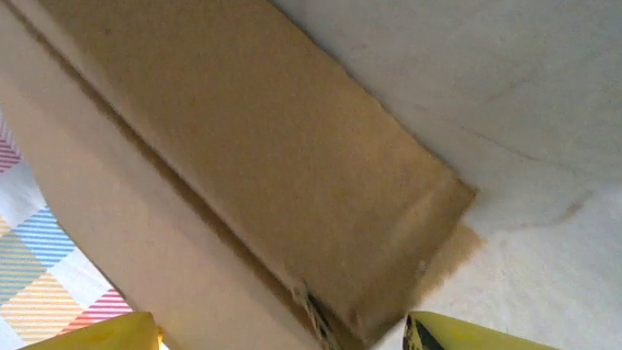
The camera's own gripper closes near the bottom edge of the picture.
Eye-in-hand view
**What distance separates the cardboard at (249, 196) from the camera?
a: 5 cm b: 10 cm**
b: 10 cm

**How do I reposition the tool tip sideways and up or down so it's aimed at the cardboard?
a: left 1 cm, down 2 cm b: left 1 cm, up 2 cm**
b: left 1 cm, up 2 cm

